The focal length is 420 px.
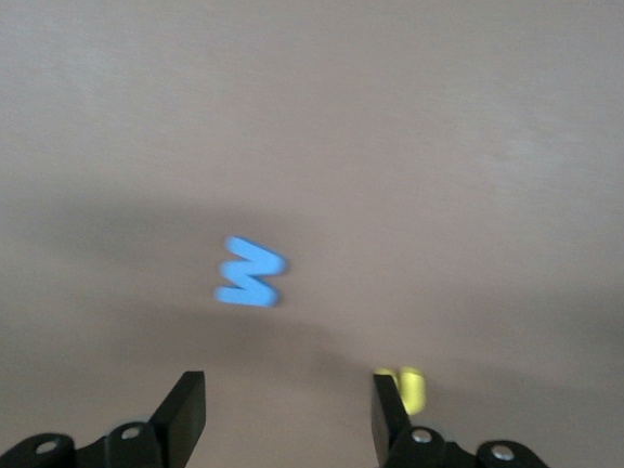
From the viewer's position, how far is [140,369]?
0.26 m

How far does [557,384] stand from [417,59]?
19.3 centimetres

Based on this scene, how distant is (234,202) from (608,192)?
198 millimetres

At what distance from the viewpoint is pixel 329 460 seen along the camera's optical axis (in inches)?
9.86

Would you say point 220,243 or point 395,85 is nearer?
point 395,85

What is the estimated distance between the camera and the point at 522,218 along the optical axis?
8.72 inches

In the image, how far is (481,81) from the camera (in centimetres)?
21.5

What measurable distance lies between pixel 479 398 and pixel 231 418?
148 millimetres

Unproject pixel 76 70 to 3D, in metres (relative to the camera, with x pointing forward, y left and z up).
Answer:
(0.236, 0.132, 0.091)

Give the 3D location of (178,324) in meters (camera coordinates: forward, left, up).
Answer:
(0.249, 0.080, -0.054)

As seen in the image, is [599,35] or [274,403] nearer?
[599,35]

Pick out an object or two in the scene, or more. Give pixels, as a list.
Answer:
- small yellow lowercase letter (407, 388)

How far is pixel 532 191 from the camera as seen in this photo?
21.9 centimetres

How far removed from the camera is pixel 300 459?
9.93 inches

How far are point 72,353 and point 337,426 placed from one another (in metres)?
0.17

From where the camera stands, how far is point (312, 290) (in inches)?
9.38

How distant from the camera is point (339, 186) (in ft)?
0.75

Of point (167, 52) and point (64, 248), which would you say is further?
point (64, 248)
